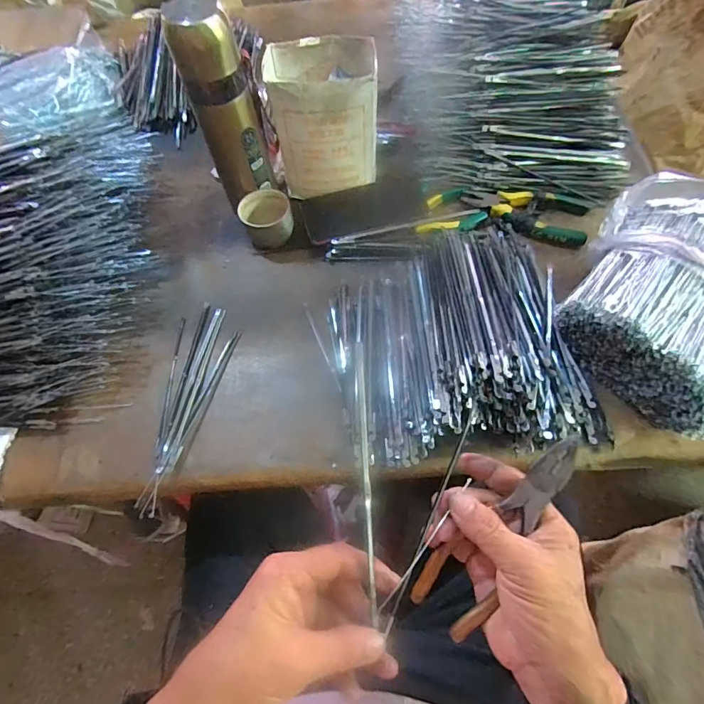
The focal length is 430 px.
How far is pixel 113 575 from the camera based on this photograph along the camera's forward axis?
94.5 centimetres

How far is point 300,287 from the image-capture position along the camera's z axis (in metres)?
0.527

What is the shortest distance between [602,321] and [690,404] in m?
0.101

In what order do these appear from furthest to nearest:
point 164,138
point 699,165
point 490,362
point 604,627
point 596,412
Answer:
1. point 699,165
2. point 164,138
3. point 604,627
4. point 596,412
5. point 490,362

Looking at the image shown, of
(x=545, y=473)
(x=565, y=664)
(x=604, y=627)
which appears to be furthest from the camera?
(x=604, y=627)

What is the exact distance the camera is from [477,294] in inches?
17.22

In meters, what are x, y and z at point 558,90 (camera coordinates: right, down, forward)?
(0.258, -0.326, 0.542)

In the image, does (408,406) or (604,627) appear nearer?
(408,406)

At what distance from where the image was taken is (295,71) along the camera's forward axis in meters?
0.514

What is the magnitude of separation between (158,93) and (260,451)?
1.854 ft

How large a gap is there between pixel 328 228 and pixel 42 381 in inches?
15.24

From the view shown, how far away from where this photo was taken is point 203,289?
1.772ft

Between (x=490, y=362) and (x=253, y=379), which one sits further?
(x=253, y=379)

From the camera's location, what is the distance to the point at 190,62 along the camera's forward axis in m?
0.409

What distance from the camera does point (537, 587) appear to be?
25.2cm

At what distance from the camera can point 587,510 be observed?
3.274 ft

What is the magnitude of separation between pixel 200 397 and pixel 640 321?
433 millimetres

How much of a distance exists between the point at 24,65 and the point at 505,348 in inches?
33.88

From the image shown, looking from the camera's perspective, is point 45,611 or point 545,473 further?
point 45,611

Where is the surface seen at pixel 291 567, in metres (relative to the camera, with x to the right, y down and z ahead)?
(-0.036, 0.128, 0.258)

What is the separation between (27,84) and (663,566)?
1.086m

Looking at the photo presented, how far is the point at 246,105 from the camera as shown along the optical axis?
0.465 metres

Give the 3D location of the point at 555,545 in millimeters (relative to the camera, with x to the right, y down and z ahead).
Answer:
(127, 121, 271)
